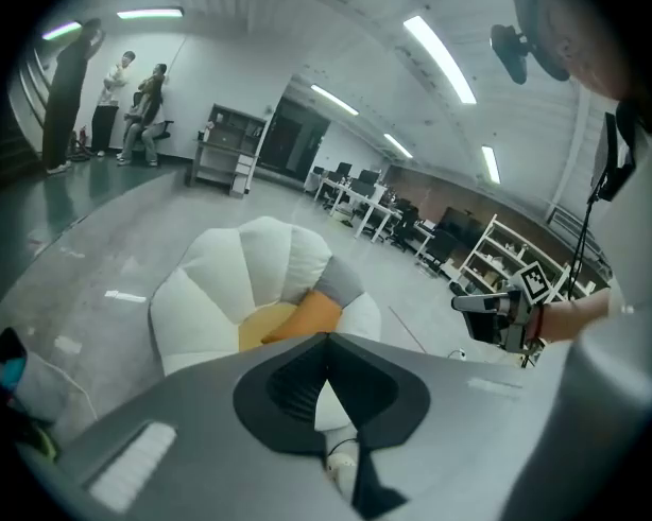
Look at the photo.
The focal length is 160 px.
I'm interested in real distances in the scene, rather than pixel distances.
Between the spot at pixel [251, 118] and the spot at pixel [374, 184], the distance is 93.7 inches.
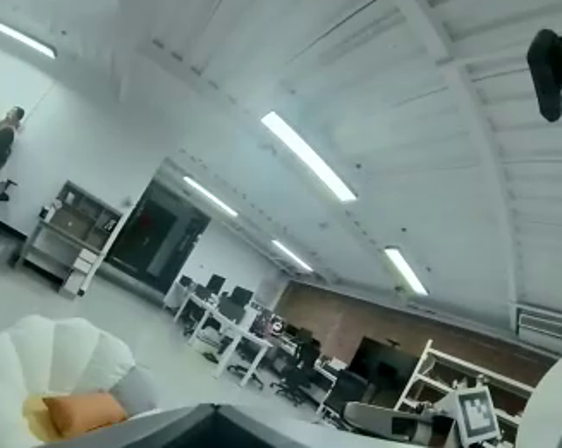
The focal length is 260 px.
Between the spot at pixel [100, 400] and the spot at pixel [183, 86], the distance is 112.3 inches.
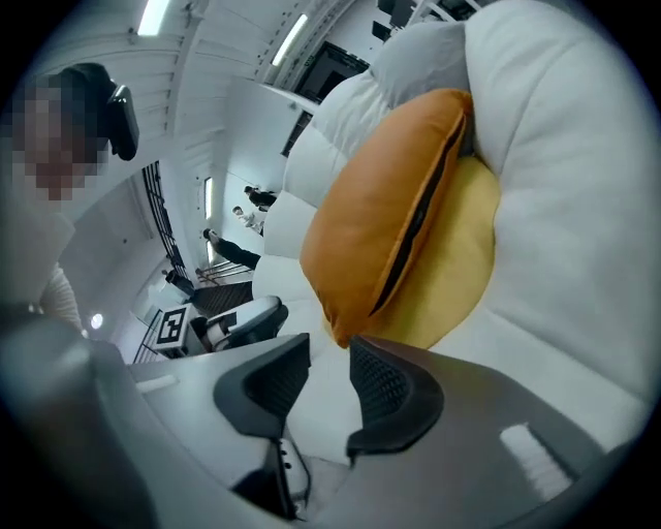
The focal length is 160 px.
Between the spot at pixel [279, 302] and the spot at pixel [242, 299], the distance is 143.7 inches.
